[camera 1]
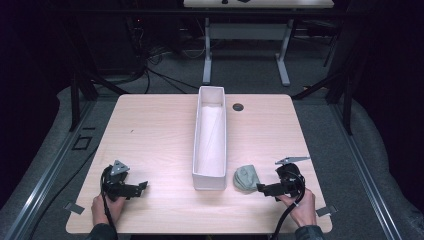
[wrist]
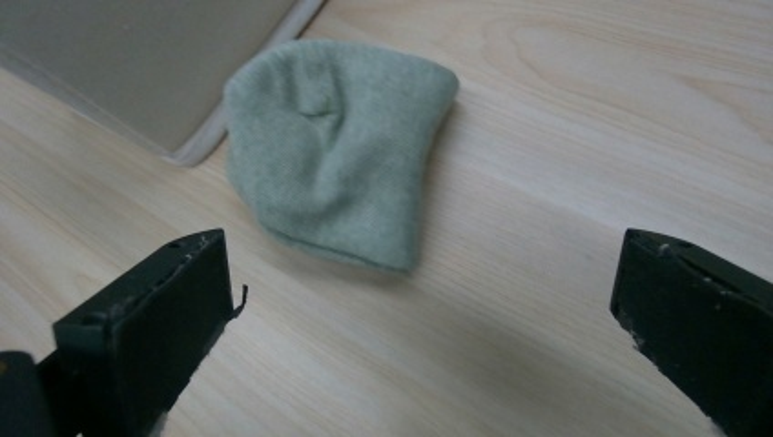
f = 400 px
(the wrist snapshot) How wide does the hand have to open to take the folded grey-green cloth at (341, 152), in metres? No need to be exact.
about 0.07 m
